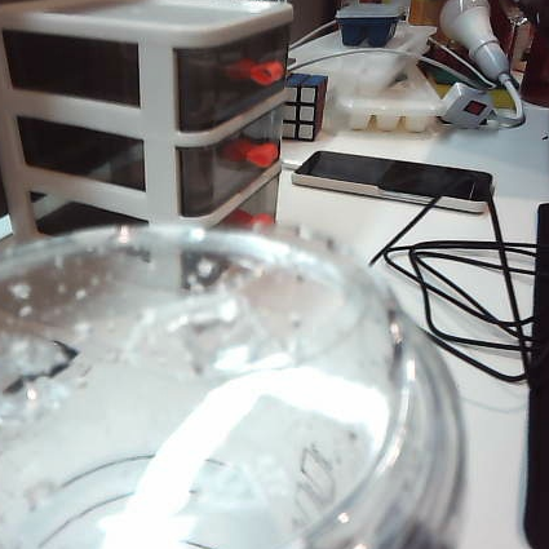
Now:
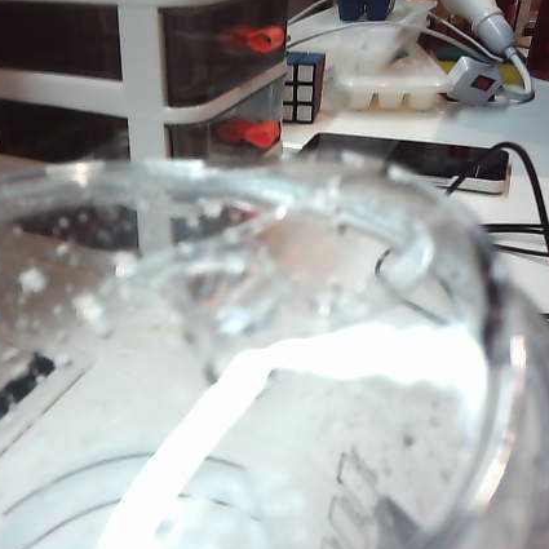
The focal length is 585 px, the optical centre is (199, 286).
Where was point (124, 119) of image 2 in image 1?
[140, 140]
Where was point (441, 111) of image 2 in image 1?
[434, 133]
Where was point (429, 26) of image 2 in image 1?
[427, 52]
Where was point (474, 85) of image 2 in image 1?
[467, 110]
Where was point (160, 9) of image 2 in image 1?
[175, 49]
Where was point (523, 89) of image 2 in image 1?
[514, 114]
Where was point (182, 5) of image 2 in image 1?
[194, 47]
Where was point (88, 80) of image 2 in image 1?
[110, 105]
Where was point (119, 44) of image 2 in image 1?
[138, 76]
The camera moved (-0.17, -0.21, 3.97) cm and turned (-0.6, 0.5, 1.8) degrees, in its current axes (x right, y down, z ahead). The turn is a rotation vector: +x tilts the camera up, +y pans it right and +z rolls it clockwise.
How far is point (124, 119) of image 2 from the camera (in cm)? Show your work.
In image 1: (140, 140)
Lens distortion: small
With the camera's turn undone = (140, 140) rotated by (0.6, -0.5, -1.8) degrees = (130, 135)
Shift in y = 135 - 119 = 16 px
Pixels from centre = 135 - 286 = -151 px
Depth = (focal length * move down - pixels from centre * move ahead) / shift = (585 * (-0.21) - (-151) * 3.97) / 16 = (-122.85 - (-599.47)) / 16 = 476.62 / 16 = 29.8 cm
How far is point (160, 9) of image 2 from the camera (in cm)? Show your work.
In image 1: (175, 49)
Lens distortion: small
With the camera's turn undone = (175, 49) rotated by (0.6, -0.5, -1.8) degrees = (162, 43)
Shift in y = 43 - 9 = 34 px
Pixels from centre = 43 - 286 = -243 px
Depth = (focal length * move down - pixels from centre * move ahead) / shift = (585 * (-0.21) - (-243) * 3.97) / 34 = (-122.85 - (-964.71)) / 34 = 841.86 / 34 = 24.8 cm
